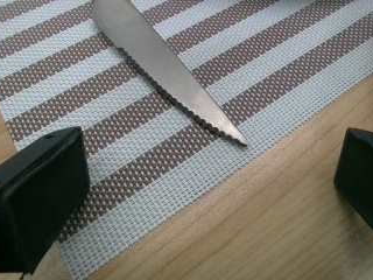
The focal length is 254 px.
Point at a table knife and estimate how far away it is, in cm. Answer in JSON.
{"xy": [170, 76], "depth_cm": 11.4}
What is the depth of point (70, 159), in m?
0.07
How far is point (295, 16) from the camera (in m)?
0.13
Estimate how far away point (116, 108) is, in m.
0.11
